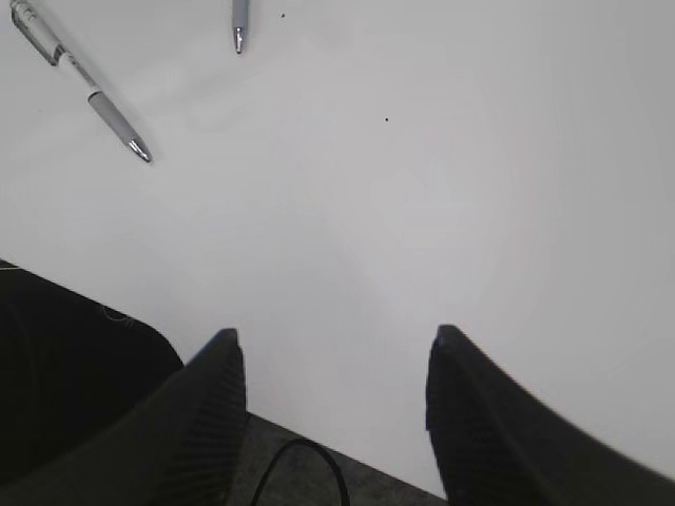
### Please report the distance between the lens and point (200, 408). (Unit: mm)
Point (200, 408) sits 84 mm from the camera.

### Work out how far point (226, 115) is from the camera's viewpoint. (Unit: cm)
In this image, the depth of point (226, 115) is roughly 36.0 cm.

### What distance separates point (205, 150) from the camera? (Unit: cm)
Point (205, 150) lies at roughly 35.6 cm from the camera.

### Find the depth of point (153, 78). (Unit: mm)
The estimated depth of point (153, 78) from the camera is 356 mm.

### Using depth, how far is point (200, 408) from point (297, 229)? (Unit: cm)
Going straight from point (200, 408) to point (297, 229) covers 27.5 cm.

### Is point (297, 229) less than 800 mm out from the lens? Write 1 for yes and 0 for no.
1

